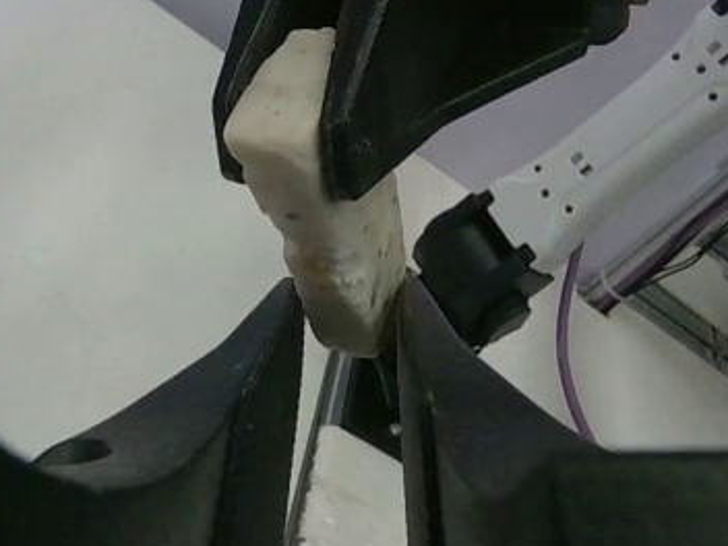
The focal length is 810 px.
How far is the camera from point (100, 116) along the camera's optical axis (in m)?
0.597

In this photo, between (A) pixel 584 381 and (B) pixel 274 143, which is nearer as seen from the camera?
(B) pixel 274 143

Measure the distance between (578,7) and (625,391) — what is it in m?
0.736

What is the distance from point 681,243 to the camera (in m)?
0.842

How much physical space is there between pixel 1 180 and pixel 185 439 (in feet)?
1.567

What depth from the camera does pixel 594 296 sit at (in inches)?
35.55

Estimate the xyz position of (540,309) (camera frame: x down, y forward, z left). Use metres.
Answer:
(0.036, 0.817, -0.178)

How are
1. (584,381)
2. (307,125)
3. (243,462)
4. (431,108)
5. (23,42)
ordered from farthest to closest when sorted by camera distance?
(584,381)
(23,42)
(431,108)
(307,125)
(243,462)

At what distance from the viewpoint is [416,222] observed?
769 millimetres

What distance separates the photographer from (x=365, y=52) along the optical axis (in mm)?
101

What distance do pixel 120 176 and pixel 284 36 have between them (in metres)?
0.493

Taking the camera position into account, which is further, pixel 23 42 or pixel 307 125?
pixel 23 42

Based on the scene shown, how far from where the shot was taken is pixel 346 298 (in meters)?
0.126

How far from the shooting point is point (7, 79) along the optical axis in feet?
1.845

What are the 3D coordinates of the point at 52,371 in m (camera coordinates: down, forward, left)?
(0.052, 0.445, 0.168)

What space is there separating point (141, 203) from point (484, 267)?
0.796 ft

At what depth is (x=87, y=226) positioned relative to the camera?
20.62 inches

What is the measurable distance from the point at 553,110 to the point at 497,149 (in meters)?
0.072

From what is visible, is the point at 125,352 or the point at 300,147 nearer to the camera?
the point at 300,147

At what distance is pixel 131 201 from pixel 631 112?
342mm

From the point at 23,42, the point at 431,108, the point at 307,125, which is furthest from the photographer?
the point at 23,42

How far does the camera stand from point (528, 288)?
537 millimetres

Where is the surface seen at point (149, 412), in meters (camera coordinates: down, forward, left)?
(0.015, 0.089, 0.023)
